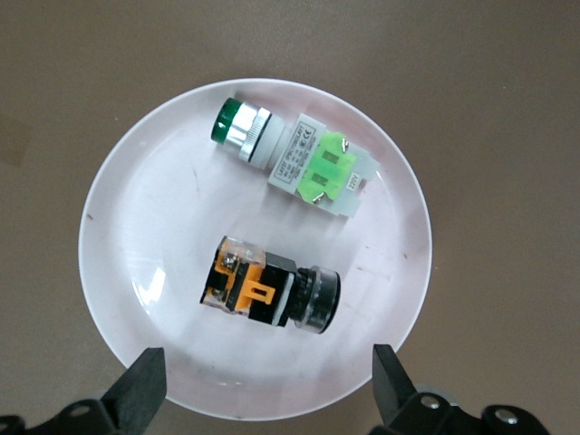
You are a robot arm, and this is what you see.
> From the camera's view, compared with the green switch located at <294, 160>, is the white plate located at <128, 227> right or left?
a) left b) right
a
> Direction in the image for moving the white plate located at <128, 227> to the green switch located at <294, 160>? Choose up or down.
a) down b) up
b
> What horizontal direction, left or right, takes the orange switch located at <270, 285> to the white plate located at <128, 227> in this picture?
a) left b) right
a
> For reaching the green switch located at <294, 160>, does the orange switch located at <270, 285> go up or down in the picture?
a) up b) down
a
> Would going 10 millimetres forward take the gripper's fingertips beyond the white plate located at <128, 227>?
a) No b) Yes
a
